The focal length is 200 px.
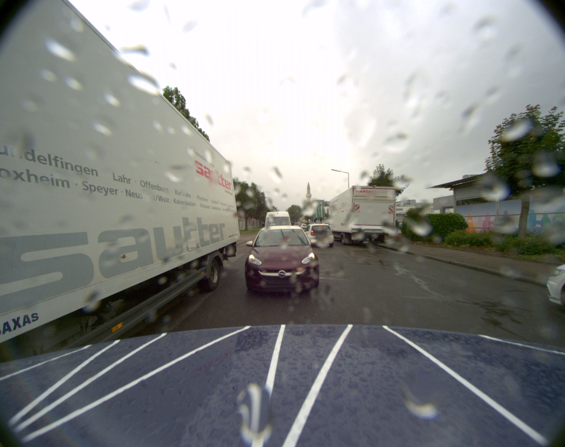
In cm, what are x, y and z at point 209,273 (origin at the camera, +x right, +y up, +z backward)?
(-173, -111, -463)

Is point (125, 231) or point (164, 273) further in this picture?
point (164, 273)

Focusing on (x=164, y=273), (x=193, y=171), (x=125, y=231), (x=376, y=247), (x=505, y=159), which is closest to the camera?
(x=125, y=231)

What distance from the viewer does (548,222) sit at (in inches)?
486

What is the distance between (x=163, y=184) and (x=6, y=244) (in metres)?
1.85

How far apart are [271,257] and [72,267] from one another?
3.31 metres

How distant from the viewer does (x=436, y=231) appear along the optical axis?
43.0ft

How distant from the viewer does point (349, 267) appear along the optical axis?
7.36 meters

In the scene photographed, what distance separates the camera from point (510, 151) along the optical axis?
8899mm

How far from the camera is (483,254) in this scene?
9.00 meters

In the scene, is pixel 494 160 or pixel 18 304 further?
pixel 494 160

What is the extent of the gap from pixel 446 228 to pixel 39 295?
1671 cm

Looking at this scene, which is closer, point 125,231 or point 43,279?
point 43,279

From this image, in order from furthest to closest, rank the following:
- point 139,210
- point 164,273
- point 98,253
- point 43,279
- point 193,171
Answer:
point 193,171
point 164,273
point 139,210
point 98,253
point 43,279

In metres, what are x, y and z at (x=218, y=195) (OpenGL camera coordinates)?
(-1.78, 0.82, -5.45)

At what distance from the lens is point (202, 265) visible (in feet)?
13.8

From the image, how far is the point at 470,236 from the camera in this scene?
10740mm

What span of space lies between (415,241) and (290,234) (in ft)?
41.9

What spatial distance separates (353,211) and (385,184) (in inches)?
417

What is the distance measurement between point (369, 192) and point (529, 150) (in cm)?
640

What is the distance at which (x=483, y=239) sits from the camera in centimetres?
1023

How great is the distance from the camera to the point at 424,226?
44.5ft

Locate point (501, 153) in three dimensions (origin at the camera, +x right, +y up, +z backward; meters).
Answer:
(10.09, 3.33, -9.17)
